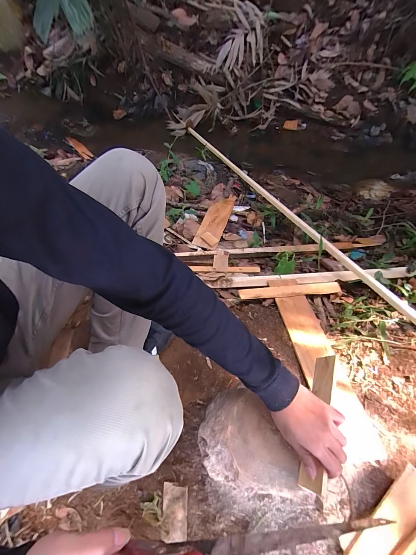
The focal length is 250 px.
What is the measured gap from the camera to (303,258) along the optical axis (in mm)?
1038

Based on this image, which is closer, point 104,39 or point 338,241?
point 338,241

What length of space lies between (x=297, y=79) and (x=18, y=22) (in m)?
2.070

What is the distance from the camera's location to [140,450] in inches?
9.00

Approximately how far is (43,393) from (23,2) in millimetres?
2840

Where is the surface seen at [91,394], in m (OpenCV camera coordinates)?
(-0.102, 0.102, 0.222)

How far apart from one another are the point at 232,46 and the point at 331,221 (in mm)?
1423

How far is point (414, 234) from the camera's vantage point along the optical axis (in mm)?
1115

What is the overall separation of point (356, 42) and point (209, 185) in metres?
1.397

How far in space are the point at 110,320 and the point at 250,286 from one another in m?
0.529

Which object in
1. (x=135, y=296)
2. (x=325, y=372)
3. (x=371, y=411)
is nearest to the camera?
(x=135, y=296)

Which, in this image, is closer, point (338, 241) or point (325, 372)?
point (325, 372)

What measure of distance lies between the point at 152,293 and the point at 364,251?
112.0 cm

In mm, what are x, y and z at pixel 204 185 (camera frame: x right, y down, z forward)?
(-15, -440, 1222)

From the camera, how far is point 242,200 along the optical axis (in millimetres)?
1237

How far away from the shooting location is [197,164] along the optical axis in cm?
126.4

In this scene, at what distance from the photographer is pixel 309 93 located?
168.4 centimetres

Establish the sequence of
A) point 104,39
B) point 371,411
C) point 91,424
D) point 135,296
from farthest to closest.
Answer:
point 104,39 → point 371,411 → point 135,296 → point 91,424

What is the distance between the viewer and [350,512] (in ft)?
1.633

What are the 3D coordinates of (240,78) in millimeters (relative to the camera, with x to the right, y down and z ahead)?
(203, -1251, 1603)

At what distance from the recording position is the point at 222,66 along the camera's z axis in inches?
64.15

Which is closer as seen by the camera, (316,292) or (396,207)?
(316,292)

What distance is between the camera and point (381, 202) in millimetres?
1309
